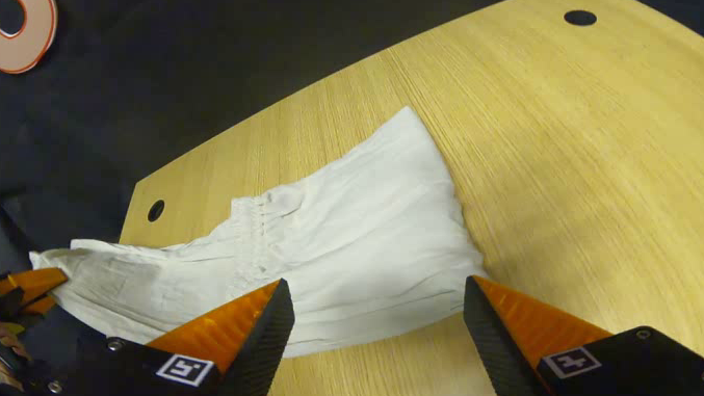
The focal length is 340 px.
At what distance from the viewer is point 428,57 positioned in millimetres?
466

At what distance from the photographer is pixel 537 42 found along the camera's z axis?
0.376 m

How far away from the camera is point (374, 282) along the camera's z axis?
0.880ft

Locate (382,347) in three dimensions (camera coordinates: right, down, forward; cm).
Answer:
(2.6, 16.4, 28.9)

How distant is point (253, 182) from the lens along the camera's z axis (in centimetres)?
50.6

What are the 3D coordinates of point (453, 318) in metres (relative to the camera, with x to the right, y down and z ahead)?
(0.087, 0.125, 0.269)

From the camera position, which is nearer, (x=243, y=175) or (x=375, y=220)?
(x=375, y=220)

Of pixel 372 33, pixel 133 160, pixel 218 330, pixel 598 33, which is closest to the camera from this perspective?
pixel 218 330

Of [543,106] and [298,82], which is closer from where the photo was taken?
[543,106]

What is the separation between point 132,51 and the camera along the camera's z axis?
1.342 feet

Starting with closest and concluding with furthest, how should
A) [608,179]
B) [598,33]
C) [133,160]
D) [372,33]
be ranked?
[608,179]
[598,33]
[372,33]
[133,160]

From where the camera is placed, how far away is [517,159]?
315 mm

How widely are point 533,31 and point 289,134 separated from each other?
1.429ft

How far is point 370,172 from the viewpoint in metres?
0.340

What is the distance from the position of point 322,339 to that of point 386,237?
0.392ft

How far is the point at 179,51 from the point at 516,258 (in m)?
0.566

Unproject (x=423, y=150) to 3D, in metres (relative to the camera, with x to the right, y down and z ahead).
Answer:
(0.071, -0.052, 0.318)

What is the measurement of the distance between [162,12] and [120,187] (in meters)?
0.546

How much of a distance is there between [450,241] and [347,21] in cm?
41.9

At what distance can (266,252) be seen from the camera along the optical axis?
1.219 feet

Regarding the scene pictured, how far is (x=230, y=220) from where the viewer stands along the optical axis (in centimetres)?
46.3

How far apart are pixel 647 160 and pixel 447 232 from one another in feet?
0.743

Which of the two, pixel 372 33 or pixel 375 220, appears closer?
pixel 375 220
